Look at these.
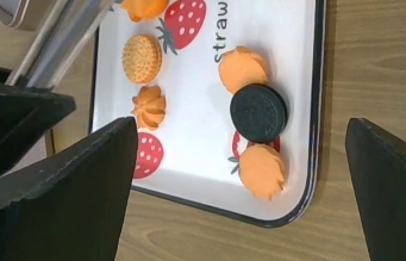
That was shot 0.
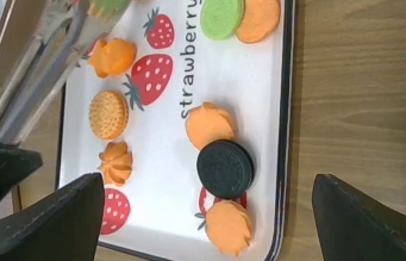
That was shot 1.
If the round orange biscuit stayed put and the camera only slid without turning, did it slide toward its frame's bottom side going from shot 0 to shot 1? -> no
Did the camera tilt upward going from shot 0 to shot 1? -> yes
